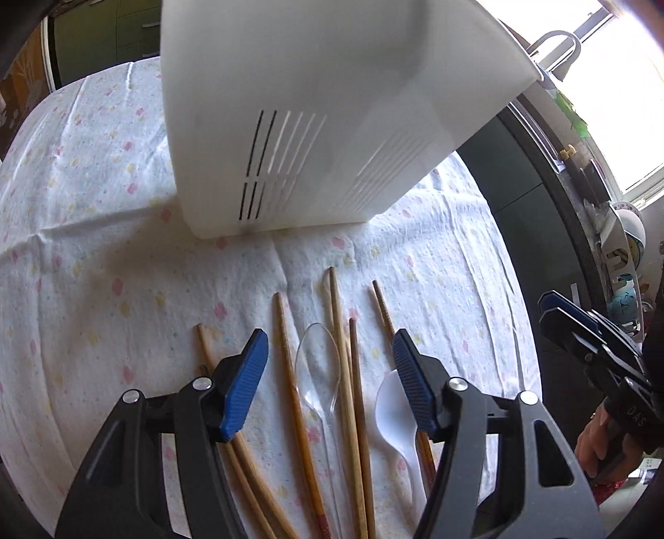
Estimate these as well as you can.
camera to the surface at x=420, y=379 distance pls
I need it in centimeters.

8.2 cm

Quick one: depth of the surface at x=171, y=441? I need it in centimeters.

9.5 cm

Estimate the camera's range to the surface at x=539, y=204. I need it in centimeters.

40.7 cm

